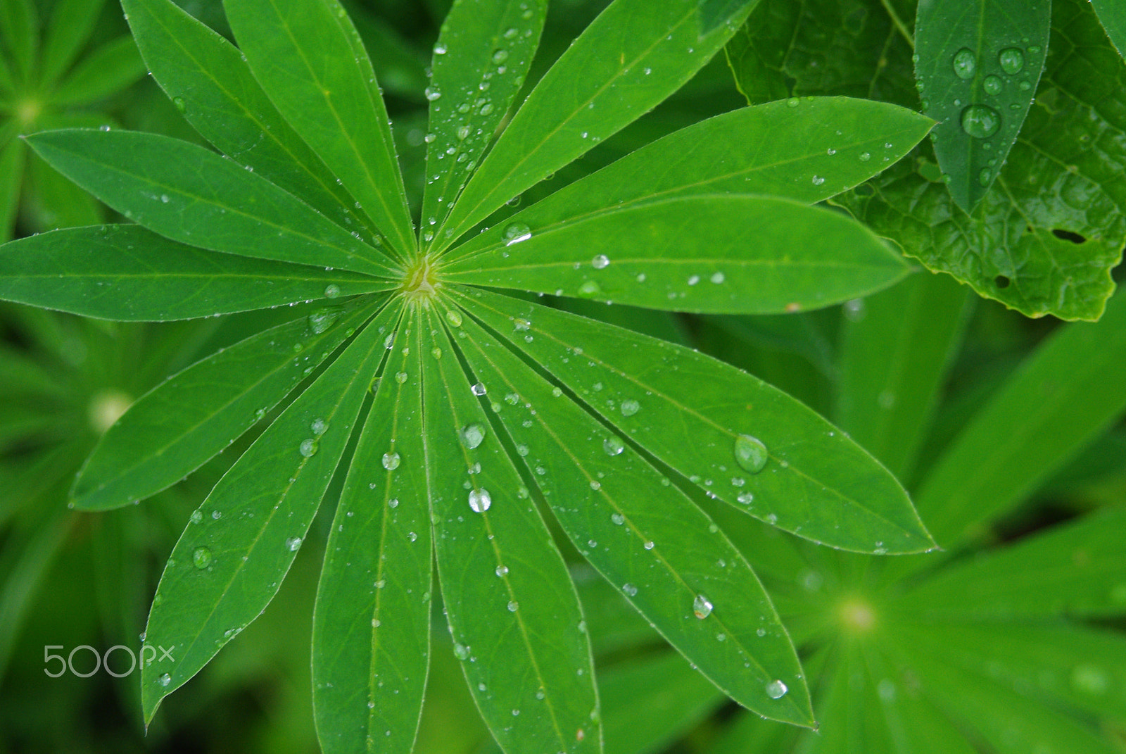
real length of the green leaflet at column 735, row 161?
7.0 centimetres
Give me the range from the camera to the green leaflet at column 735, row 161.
14.1 centimetres
